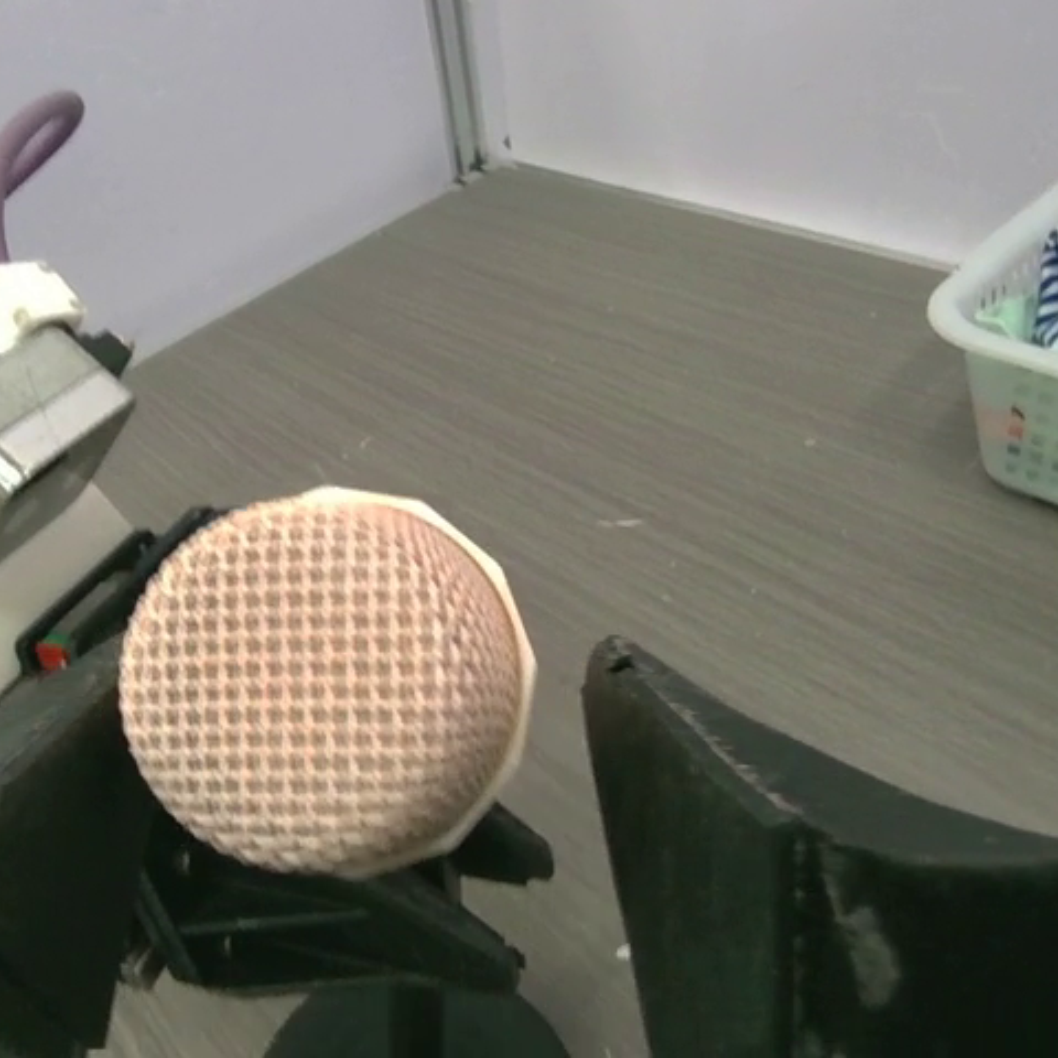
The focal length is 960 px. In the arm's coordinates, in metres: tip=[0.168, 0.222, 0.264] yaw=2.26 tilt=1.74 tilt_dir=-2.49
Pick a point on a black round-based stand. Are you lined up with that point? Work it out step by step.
Black round-based stand: pixel (369, 1019)
Going straight down, the gripper lands at: (475, 966)
Offset right in the picture ≈ -0.055 m
Offset up in the picture ≈ 0.048 m, ignoring height (the point only appears below the landing spot because of the viewpoint)
Picture right, in the arm's axes = (cos(yaw), sin(yaw)) = (cos(2.26), sin(2.26)) = (-0.636, 0.772)
Picture up, in the arm's axes = (-sin(yaw), cos(yaw)) = (-0.772, -0.636)
Move = offset right × picture right + offset up × picture up = -0.055 × (-0.636, 0.772) + 0.048 × (-0.772, -0.636) = (-0.002, -0.073) m
Target = tip + move = (0.168, 0.222) + (-0.002, -0.073) = (0.166, 0.149) m
Length of the move = √((-0.002)² + (-0.073)²) = 0.073 m
Lined up (within 0.02 m)? 0.073 ≥ 0.02, so no
